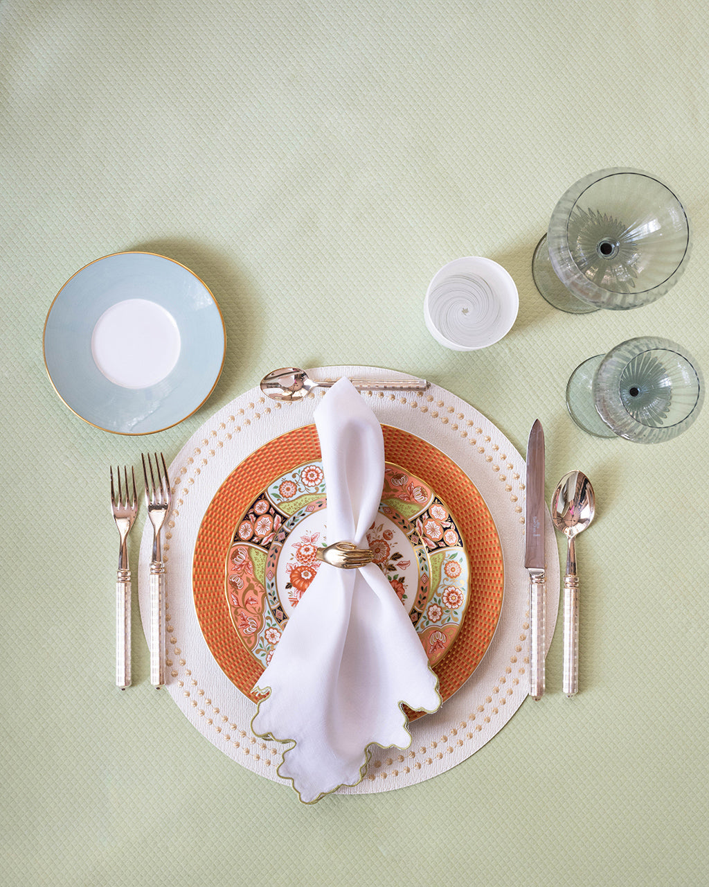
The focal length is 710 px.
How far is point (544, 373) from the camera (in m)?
0.665
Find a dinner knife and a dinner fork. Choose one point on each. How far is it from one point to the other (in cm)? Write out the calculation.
Dinner knife: pixel (535, 557), depth ≈ 63.7 cm
Dinner fork: pixel (157, 564), depth ≈ 63.1 cm
Gap across the image ≈ 33.9 cm
Depth gap = 63.7 - 63.1 = 0.6 cm
Distance = √(gap across the image² + depth gap²) = √(33.9² + 0.6²) = 33.9 cm
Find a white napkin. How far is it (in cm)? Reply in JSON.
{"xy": [344, 630], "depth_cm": 58.5}
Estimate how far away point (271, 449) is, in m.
0.620
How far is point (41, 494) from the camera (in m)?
0.658
